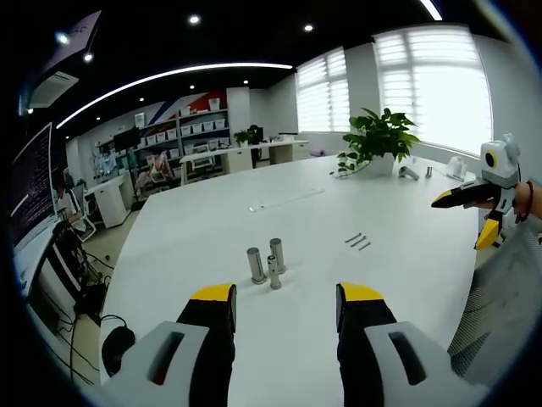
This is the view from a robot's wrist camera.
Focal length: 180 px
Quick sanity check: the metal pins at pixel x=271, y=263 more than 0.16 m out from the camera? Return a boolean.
true
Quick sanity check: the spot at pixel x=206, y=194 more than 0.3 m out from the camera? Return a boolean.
true
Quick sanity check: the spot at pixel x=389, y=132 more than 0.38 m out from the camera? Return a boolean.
true
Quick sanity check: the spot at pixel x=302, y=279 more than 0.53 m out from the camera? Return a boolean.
false
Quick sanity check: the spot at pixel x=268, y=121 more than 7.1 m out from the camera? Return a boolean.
false
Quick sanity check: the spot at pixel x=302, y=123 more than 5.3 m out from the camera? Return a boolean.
false
